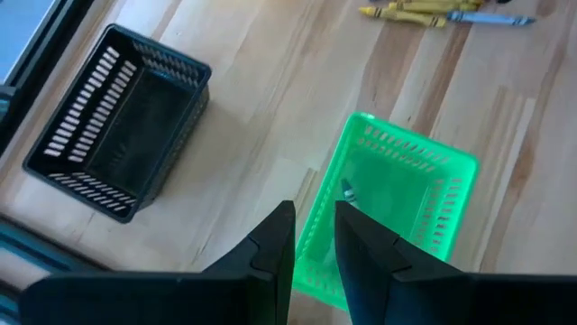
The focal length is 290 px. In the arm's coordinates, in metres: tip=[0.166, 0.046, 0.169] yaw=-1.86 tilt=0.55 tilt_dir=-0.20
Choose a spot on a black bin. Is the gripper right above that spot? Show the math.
Black bin: at (103, 154)
Going straight down, the gripper lands at: (312, 220)
Offset right in the image ≈ -0.217 m
Offset up in the image ≈ 0.068 m
Image right, in the arm's axes = (cos(yaw), sin(yaw)) = (cos(-1.86), sin(-1.86)) = (-0.285, -0.958)
Image up, in the arm's axes = (-sin(yaw), cos(yaw)) = (0.958, -0.285)
Move = offset right * image right + offset up * image up = -0.217 * (-0.285, -0.958) + 0.068 * (0.958, -0.285) = (0.127, 0.189) m
Goal = tip + move = (0.166, 0.046) + (0.127, 0.189) = (0.293, 0.235) m
Distance to move = sqrt(0.127^2 + 0.189^2) = 0.228 m
Lined up (within 0.02 m)? 0.228 >= 0.02, so no
